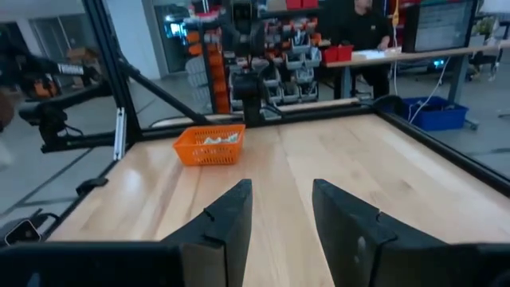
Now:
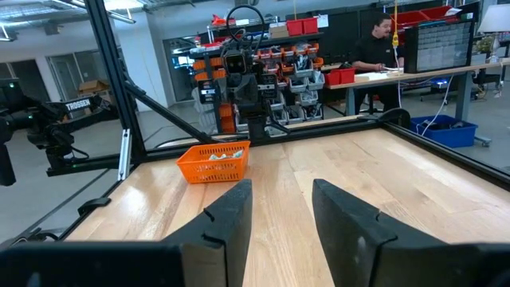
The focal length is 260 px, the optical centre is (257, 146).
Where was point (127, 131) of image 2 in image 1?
[121, 109]
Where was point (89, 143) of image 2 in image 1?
[80, 117]
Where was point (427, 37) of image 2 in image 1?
[428, 15]
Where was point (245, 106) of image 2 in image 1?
[241, 87]
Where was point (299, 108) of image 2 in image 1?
[294, 85]
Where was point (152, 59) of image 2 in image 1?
[143, 27]
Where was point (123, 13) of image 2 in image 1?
out of view
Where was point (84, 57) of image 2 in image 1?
[70, 22]
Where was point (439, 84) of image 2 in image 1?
[436, 64]
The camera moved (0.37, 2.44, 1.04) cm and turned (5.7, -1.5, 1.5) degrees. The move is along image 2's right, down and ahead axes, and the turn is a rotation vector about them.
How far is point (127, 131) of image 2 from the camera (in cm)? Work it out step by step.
In image 1: (121, 109)
Lens distortion: small
With the camera's turn undone = (121, 109) rotated by (-5.7, 1.5, -1.5) degrees = (130, 139)
Disparity in y = 139 - 131 = 8 px, too small to triangulate
Estimated depth ≈ 72.0 cm
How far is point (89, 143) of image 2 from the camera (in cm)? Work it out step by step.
In image 1: (80, 117)
Lens distortion: small
With the camera's turn undone = (80, 117) rotated by (-5.7, 1.5, -1.5) degrees = (90, 148)
Disparity in y = 148 - 143 = 5 px, too small to triangulate
Estimated depth ≈ 423.6 cm
